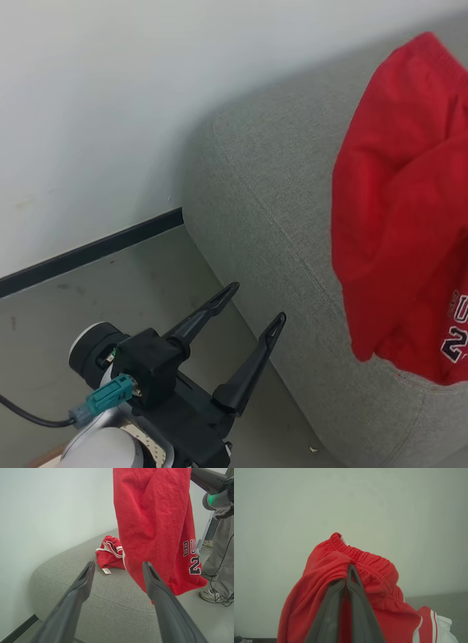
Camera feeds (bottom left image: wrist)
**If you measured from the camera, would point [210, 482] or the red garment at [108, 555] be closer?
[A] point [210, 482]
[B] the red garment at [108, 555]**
A

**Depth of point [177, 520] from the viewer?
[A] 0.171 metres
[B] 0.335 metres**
A

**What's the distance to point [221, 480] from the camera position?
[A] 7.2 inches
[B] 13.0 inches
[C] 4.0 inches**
A

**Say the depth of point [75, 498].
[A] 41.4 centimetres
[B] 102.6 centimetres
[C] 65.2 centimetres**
C

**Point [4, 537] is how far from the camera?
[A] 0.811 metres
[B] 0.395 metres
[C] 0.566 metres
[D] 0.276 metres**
B

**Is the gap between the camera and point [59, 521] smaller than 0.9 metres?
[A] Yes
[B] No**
A

